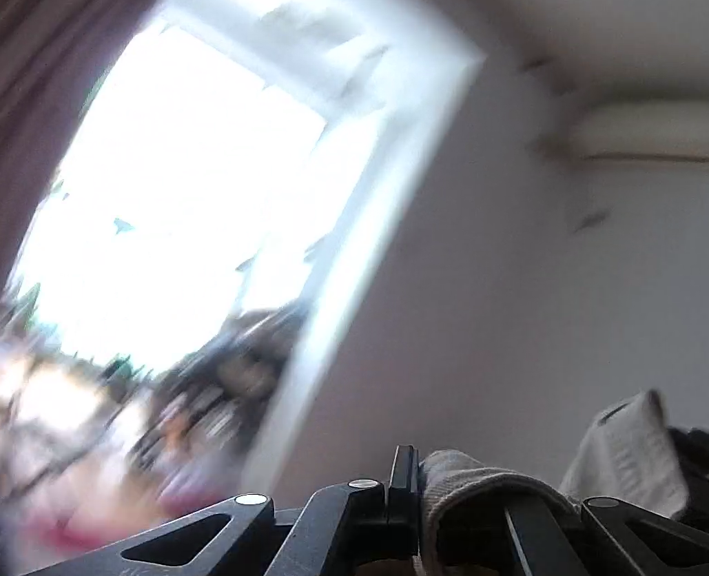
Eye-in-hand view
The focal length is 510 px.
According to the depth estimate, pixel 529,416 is 6.4 ft from the camera.
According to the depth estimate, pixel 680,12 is 5.0 ft from the camera.
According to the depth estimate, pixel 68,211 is 7.8 ft from the camera.
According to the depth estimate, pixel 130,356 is 7.9 ft from the camera.
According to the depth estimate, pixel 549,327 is 6.8 ft from the camera.
